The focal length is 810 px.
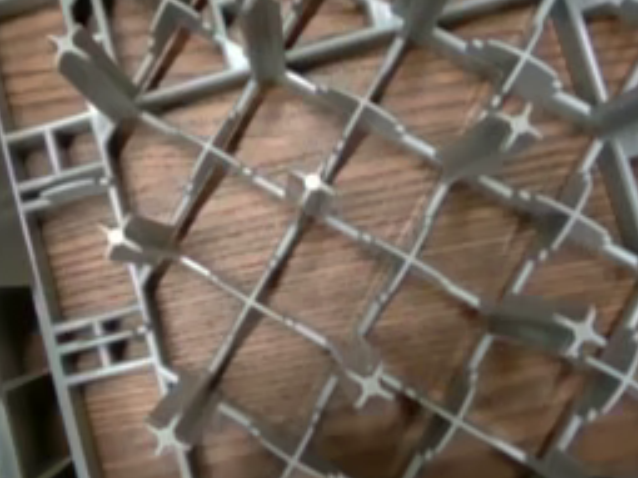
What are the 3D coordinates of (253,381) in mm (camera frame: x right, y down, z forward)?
(-24, 51, 294)

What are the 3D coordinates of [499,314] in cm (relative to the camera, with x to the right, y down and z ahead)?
(5.4, 2.3, 26.8)

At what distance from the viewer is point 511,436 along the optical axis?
29.6 centimetres

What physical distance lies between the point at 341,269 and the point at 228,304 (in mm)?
42

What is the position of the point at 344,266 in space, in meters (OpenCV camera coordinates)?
(0.007, 0.010, 0.298)

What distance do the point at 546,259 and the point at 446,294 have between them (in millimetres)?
35

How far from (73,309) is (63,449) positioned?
0.166 feet

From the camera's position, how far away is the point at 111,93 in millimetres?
251

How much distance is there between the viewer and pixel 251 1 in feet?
0.694

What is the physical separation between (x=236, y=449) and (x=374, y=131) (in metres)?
0.122

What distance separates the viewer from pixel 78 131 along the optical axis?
29.1 centimetres

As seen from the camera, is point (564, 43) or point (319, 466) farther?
point (564, 43)

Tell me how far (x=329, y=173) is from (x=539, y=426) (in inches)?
4.43

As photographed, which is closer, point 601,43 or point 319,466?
point 319,466

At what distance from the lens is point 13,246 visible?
26.6 centimetres

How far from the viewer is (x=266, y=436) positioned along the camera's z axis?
0.891ft

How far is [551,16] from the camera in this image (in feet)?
0.980

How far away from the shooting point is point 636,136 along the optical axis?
289 mm

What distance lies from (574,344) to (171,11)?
0.167 metres

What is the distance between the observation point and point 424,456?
0.280m
